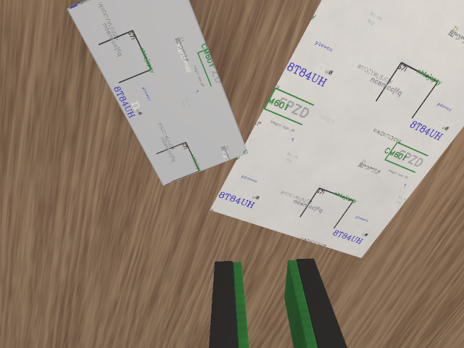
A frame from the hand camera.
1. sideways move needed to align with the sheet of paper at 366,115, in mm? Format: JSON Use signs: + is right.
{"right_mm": 141}
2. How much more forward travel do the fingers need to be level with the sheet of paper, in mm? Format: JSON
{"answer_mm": 297}
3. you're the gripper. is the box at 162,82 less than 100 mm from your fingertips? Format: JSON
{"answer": false}
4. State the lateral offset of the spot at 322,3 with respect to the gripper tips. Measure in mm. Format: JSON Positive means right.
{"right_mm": 82}
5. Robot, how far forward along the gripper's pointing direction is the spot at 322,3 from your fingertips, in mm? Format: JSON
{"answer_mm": 295}
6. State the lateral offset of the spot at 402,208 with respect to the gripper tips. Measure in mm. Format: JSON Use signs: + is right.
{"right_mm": 206}
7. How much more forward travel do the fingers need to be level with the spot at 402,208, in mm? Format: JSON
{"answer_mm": 299}
